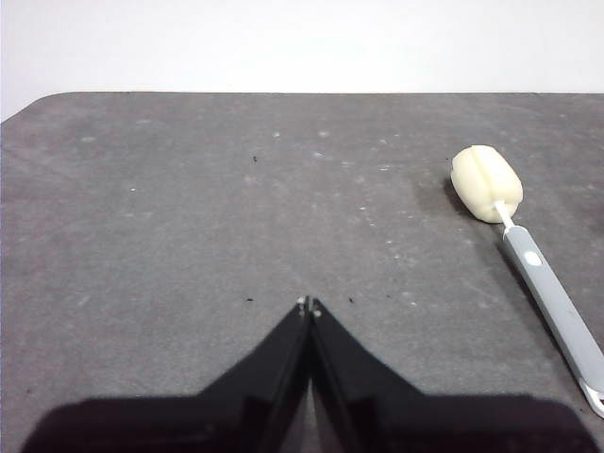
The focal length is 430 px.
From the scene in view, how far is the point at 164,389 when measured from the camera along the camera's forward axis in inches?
9.51

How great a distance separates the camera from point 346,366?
89 millimetres

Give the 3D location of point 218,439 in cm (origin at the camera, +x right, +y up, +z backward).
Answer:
(-1.1, -2.6, -5.2)

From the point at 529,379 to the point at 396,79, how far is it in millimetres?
574

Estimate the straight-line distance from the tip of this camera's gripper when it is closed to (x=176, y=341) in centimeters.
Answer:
16.7

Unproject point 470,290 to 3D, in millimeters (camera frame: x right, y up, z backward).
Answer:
(120, -47, -320)

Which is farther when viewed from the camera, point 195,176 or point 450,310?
point 195,176

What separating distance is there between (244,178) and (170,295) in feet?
0.61

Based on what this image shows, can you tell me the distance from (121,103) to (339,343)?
25.98 inches

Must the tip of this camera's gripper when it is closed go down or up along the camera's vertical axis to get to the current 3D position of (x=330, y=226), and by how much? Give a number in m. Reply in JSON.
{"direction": "up", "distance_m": 0.028}

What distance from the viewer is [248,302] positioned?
30.1 cm

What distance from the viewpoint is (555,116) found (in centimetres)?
65.4

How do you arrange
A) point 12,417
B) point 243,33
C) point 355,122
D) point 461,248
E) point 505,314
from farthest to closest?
point 243,33 → point 355,122 → point 461,248 → point 505,314 → point 12,417

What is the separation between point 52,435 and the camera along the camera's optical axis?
0.05m

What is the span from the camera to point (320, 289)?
0.32 metres

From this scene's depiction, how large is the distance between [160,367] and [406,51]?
62.3cm

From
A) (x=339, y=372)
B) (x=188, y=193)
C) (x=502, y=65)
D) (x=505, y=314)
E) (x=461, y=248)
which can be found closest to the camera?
(x=339, y=372)

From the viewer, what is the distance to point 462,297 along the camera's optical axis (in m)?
0.31

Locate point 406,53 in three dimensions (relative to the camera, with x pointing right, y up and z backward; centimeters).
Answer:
(15.7, 28.2, -69.7)

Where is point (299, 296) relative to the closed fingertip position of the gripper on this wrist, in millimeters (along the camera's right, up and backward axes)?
(-7, -23, -175)

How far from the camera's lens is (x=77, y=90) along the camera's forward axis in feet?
2.26

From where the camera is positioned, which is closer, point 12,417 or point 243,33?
point 12,417

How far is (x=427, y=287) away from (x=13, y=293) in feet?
0.97

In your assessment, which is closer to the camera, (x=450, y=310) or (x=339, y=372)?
(x=339, y=372)

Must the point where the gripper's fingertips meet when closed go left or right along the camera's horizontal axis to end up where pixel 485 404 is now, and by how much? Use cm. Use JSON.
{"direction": "right", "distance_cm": 2.3}

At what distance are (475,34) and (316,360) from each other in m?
0.72

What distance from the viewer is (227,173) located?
18.40 inches
